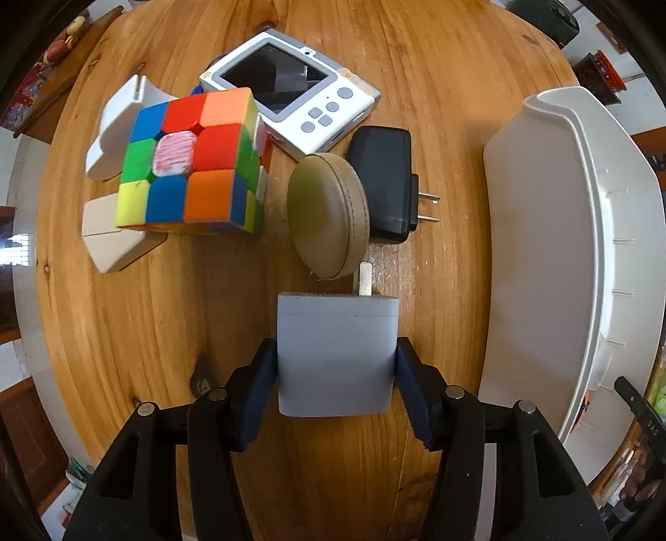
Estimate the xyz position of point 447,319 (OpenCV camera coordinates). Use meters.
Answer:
(0.068, 0.025, 0.142)

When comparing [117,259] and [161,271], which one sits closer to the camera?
[117,259]

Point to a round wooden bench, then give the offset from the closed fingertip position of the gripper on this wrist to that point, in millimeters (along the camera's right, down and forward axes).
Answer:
(166,374), offset (-107, 27, 0)

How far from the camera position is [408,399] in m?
0.09

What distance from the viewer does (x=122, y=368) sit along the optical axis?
126 mm

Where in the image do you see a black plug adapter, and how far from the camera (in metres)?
[382,183], 0.110 metres

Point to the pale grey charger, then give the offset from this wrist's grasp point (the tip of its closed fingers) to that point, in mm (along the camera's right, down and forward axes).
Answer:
[335, 353], offset (1, -4, -31)

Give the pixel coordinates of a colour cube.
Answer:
[191, 162]

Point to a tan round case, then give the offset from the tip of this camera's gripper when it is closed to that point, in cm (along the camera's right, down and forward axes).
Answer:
(328, 214), offset (-0.2, -5.7, -4.5)

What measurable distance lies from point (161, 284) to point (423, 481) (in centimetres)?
24.4

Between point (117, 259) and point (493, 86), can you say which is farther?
point (493, 86)

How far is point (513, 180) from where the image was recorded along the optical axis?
0.11 metres

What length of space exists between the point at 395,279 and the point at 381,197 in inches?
1.89

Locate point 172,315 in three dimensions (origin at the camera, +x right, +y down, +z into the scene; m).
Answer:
(-0.095, 0.022, 0.128)

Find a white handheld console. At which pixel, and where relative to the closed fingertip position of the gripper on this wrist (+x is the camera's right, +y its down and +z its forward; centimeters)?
[291, 104], offset (-2.0, -11.9, -2.9)

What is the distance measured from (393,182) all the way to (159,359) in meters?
0.17

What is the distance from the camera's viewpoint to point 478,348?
146mm

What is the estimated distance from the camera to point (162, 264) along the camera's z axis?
4.95 inches

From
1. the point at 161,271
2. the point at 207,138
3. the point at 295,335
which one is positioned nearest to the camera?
the point at 207,138

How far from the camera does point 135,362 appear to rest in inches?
5.01

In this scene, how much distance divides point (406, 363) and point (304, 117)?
117mm

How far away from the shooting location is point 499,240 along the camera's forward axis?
128 mm

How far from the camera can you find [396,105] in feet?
0.43
